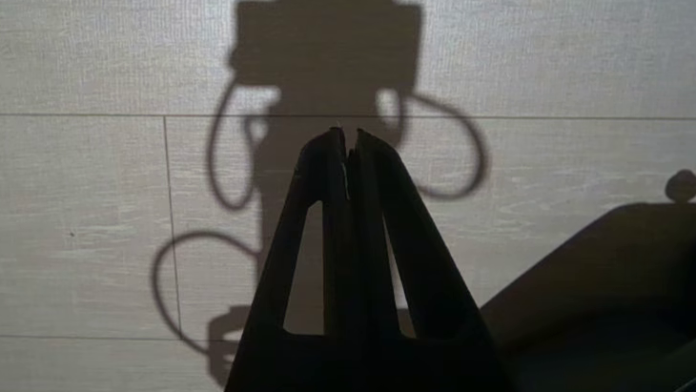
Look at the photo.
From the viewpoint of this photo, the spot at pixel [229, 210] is 0.47 meters away.
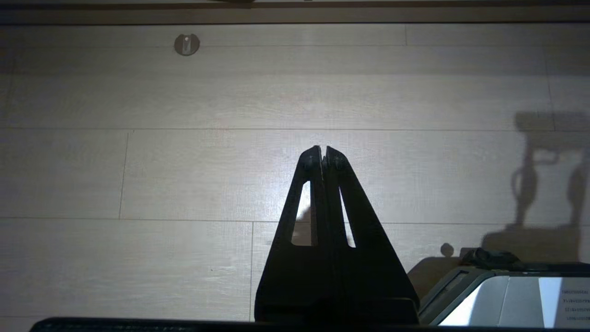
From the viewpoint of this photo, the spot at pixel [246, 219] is 0.61 meters away.
